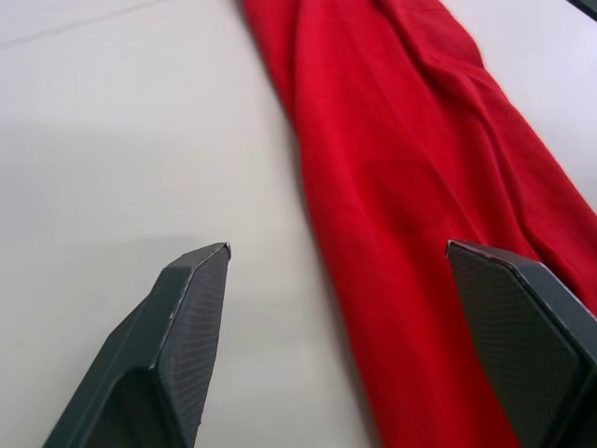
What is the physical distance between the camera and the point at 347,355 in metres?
0.122

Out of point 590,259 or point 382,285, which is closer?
point 382,285

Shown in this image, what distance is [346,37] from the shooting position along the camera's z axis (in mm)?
204

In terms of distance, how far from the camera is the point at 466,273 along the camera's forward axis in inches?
3.55

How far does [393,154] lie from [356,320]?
0.081 meters

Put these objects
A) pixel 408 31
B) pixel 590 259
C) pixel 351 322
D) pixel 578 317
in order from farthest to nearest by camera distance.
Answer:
pixel 408 31 > pixel 590 259 > pixel 351 322 > pixel 578 317

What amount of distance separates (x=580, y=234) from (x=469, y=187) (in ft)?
0.178

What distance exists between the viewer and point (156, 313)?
6.4 centimetres

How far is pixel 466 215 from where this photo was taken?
0.153 metres

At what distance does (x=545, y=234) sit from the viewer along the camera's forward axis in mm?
164

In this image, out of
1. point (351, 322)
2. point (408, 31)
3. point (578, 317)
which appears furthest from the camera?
point (408, 31)

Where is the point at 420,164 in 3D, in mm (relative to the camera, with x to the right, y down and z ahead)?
(53, -25, 159)

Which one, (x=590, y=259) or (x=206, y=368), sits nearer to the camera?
(x=206, y=368)

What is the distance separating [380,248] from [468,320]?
4.5 cm

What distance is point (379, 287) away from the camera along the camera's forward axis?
0.116 metres

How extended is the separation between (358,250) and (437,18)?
0.199 metres

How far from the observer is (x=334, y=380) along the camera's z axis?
4.53 inches

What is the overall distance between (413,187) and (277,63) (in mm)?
94

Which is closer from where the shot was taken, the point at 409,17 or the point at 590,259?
the point at 590,259

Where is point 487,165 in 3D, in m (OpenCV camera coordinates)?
(0.092, -0.028, 0.176)

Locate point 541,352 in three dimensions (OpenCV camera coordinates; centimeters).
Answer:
(4.2, 2.2, 6.2)

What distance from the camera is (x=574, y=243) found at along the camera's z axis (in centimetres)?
16.5
